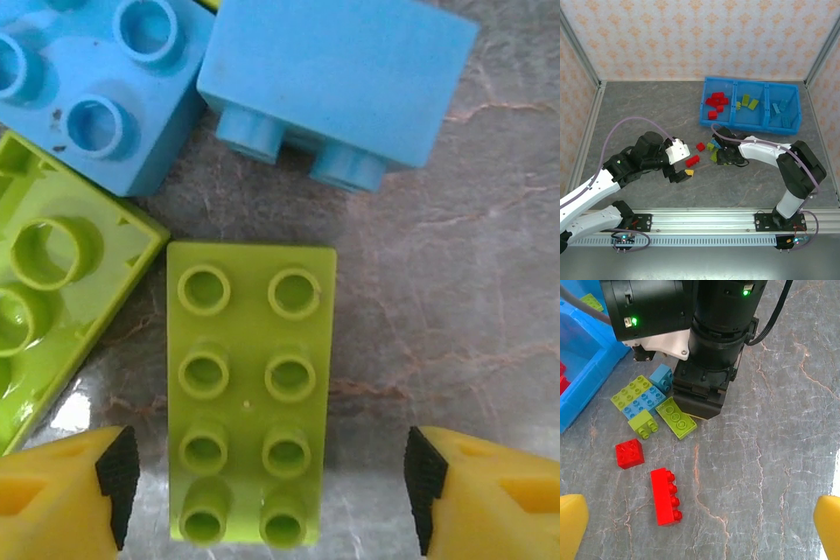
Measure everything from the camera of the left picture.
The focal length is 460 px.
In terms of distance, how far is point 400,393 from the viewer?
0.100 m

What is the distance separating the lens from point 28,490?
0.069 metres

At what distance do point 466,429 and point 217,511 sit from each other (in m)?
0.057

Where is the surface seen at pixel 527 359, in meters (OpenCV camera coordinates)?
(0.054, 0.017, 0.099)

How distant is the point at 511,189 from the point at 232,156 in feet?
0.185

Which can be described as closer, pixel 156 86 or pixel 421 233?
pixel 156 86

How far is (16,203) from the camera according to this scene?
84 mm

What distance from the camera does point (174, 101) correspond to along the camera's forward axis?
6.9 centimetres

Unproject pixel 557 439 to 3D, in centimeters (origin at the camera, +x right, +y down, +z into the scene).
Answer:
(6.2, 3.6, 10.3)

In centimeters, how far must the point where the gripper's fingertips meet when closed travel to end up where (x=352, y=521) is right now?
3.1

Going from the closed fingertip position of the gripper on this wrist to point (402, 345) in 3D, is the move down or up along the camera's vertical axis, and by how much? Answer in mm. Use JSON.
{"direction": "up", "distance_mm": 20}

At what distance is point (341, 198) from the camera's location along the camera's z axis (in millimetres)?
92

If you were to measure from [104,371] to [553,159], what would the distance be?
0.338 feet

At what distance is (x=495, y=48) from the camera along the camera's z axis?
0.286ft

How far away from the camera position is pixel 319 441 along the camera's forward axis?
0.091 metres

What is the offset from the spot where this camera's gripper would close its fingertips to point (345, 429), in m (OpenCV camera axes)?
(0.016, -0.001, 0.008)

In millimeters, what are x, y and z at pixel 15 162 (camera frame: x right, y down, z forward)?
(-48, -21, 80)

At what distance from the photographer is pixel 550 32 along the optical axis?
0.087 meters

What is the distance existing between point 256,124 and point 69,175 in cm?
3.7

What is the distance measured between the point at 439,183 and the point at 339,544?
8.5 cm

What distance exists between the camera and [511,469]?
7.2cm

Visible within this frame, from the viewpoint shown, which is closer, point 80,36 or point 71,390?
point 80,36

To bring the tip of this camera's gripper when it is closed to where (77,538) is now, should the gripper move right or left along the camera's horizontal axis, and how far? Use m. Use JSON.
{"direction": "left", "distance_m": 0.028}

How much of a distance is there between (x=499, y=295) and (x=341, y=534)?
0.066 m
